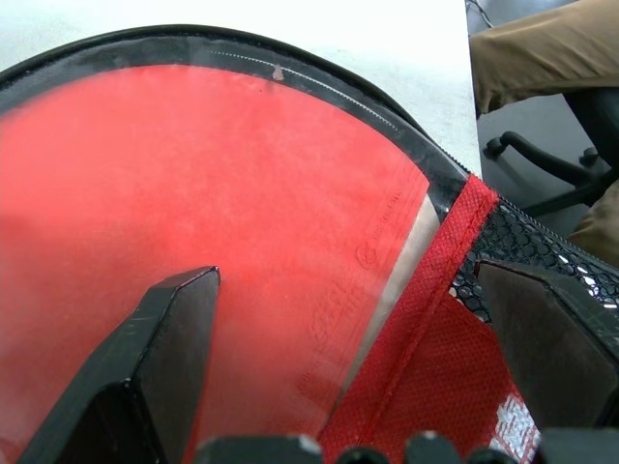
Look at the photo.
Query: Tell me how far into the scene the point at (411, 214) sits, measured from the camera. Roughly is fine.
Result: 13 cm, roughly.
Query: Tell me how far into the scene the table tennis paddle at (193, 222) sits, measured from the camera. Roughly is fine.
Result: 12 cm, roughly.
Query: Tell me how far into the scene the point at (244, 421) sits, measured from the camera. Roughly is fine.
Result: 9 cm, roughly.
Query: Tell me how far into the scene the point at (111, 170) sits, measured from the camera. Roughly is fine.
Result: 12 cm, roughly.
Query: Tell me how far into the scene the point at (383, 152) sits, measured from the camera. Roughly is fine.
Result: 14 cm, roughly.
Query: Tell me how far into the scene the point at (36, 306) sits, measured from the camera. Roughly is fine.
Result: 10 cm, roughly.
